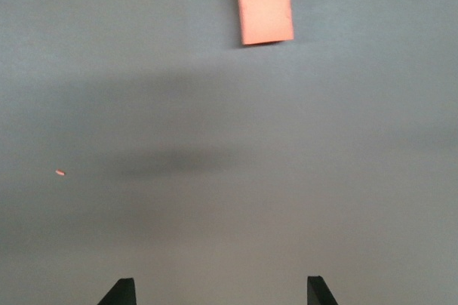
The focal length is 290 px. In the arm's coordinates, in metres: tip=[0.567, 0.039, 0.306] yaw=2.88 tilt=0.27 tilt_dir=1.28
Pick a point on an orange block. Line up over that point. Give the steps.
Orange block: pixel (265, 11)
Where the gripper would land: (233, 136)
Offset right in the image ≈ 0.042 m
Offset up in the image ≈ 0.167 m
Image right, in the arm's axes = (cos(yaw), sin(yaw)) = (cos(2.88), sin(2.88)) = (-0.966, 0.259)
Image up, in the arm's axes = (-sin(yaw), cos(yaw)) = (-0.259, -0.966)
Move = offset right × image right + offset up × image up = 0.042 × (-0.966, 0.259) + 0.167 × (-0.259, -0.966) = (-0.084, -0.150) m
Target = tip + move = (0.567, 0.039) + (-0.084, -0.150) = (0.483, -0.111) m
Distance to move = √((-0.084)² + (-0.150)²) = 0.172 m
Lined up before the move (within 0.02 m)? 0.172 ≥ 0.02, so no
